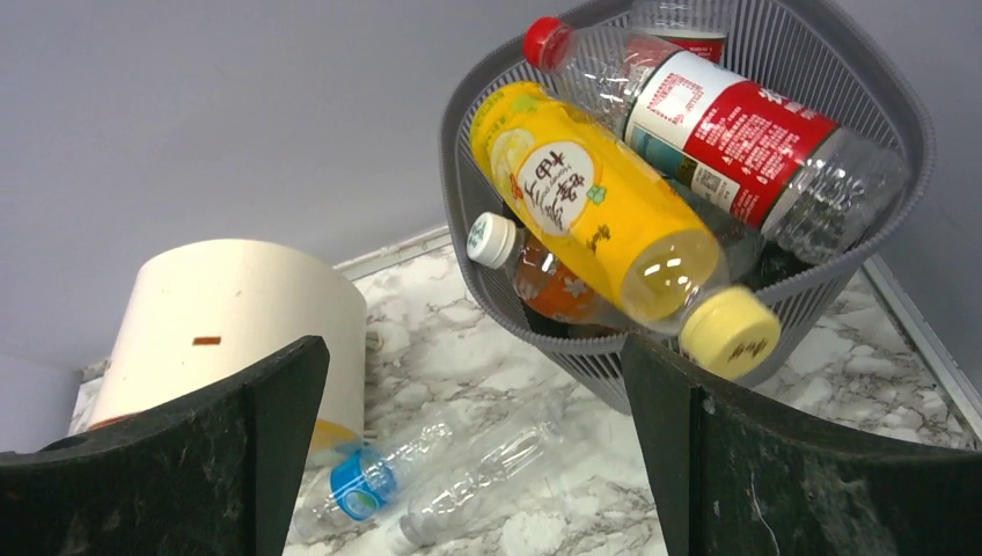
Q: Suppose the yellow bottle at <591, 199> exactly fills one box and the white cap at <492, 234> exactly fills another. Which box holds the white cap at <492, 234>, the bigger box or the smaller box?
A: the smaller box
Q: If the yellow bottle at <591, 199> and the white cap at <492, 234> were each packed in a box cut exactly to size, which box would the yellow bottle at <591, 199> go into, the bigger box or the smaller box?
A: the bigger box
